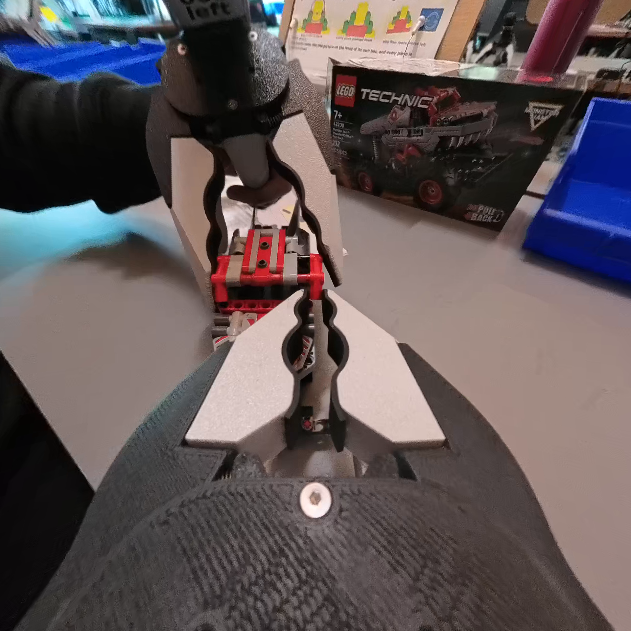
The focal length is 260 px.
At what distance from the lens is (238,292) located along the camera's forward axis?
0.16 meters

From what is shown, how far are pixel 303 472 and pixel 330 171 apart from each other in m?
0.18

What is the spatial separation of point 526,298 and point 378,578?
1.001 feet

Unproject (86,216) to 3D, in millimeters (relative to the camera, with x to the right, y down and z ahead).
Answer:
(-307, -132, 355)

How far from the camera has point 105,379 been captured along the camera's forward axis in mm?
202

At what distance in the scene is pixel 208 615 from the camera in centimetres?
3.8

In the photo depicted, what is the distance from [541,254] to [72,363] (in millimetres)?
482

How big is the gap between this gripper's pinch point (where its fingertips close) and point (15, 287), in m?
0.32

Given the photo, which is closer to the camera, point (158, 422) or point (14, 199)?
point (158, 422)

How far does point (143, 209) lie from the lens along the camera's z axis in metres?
0.37

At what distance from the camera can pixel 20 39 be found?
102.1cm

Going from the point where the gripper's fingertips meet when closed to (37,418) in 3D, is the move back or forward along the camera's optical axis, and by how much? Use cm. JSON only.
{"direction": "forward", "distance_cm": 7.7}

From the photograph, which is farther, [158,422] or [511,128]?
[511,128]

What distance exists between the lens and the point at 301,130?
0.513 ft

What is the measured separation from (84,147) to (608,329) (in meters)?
0.50

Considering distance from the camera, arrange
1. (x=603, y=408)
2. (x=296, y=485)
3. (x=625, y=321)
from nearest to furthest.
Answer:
(x=296, y=485), (x=603, y=408), (x=625, y=321)

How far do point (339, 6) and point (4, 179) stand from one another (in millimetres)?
518

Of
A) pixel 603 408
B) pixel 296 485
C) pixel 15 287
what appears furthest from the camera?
pixel 15 287

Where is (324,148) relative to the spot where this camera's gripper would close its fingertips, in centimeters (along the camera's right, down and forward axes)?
(0.6, -8.4, 0.4)

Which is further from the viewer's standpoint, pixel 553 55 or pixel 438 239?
pixel 553 55

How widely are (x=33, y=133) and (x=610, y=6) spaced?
1816 mm

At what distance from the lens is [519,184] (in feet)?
0.98

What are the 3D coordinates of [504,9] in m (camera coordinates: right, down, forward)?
(1.132, -1.829, 1.581)

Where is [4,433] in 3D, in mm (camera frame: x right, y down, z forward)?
(-248, 94, 212)

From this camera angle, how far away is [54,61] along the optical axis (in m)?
0.54

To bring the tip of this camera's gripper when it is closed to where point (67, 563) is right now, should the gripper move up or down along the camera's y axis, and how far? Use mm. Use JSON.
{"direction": "down", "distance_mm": 56}

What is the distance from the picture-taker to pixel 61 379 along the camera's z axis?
201mm
